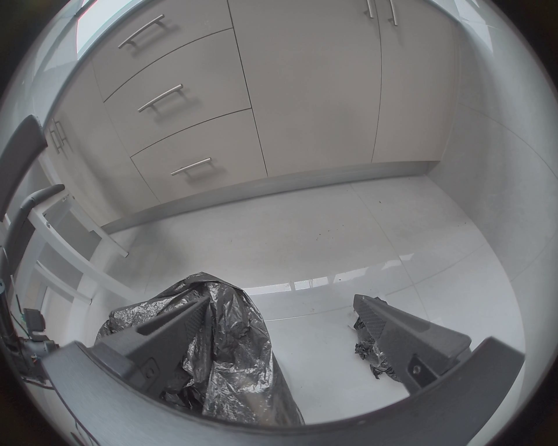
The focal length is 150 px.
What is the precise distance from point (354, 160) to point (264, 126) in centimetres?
31.9

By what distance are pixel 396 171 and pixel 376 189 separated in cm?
17.4

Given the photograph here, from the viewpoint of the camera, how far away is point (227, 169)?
1.496 feet

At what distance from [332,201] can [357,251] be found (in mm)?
216

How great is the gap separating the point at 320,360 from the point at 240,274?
0.924ft

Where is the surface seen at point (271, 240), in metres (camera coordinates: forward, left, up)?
(0.453, 0.021, -0.052)

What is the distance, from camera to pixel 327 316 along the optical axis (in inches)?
11.30

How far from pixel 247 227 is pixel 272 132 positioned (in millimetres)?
310

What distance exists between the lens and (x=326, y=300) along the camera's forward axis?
0.312 meters

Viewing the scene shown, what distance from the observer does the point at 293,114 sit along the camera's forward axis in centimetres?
35.2

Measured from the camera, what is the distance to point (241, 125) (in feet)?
1.195

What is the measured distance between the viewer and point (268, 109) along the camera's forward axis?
339mm

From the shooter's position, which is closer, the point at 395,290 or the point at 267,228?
the point at 395,290

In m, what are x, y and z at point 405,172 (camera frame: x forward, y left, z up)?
(0.562, -0.599, 0.240)

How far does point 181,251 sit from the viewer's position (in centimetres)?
48.1

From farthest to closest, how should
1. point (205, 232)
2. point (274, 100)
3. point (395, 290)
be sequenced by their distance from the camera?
point (205, 232)
point (274, 100)
point (395, 290)

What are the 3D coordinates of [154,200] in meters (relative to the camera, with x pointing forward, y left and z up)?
(0.501, 0.505, 0.093)

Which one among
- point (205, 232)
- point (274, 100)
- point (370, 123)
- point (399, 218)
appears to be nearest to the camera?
point (274, 100)

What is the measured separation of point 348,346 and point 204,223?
1.978ft

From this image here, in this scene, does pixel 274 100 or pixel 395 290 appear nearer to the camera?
pixel 395 290

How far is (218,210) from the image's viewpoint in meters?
0.604

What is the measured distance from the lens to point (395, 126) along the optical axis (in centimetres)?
36.4

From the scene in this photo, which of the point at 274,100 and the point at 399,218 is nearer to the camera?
the point at 274,100
